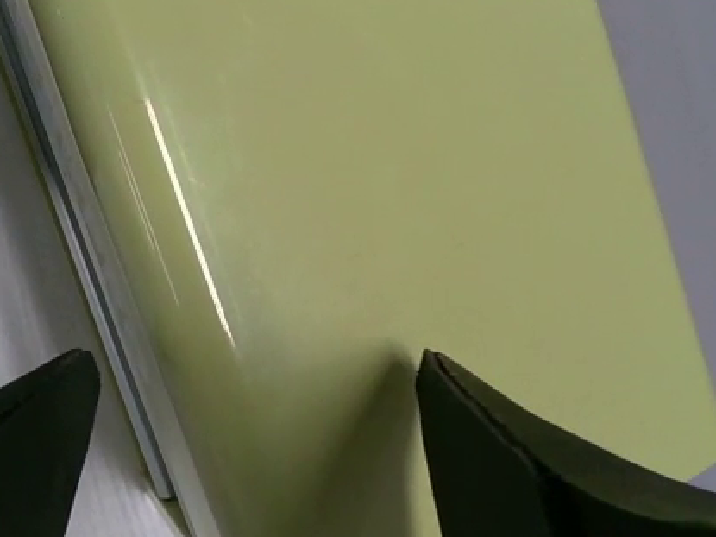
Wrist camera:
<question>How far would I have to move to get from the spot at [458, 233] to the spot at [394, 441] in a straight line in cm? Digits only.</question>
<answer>5.1</answer>
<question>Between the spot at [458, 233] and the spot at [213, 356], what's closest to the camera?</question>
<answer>spot at [213, 356]</answer>
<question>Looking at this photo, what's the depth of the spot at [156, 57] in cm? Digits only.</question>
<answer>13.8</answer>
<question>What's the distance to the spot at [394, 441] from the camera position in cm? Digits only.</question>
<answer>15.3</answer>
